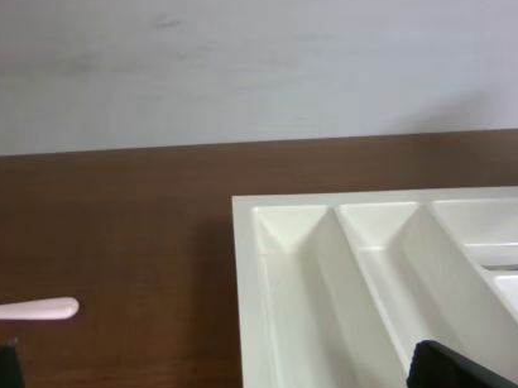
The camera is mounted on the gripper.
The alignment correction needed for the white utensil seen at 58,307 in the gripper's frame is 13.3 centimetres left and 14.3 centimetres down.
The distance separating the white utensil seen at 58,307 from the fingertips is 28.1 centimetres.
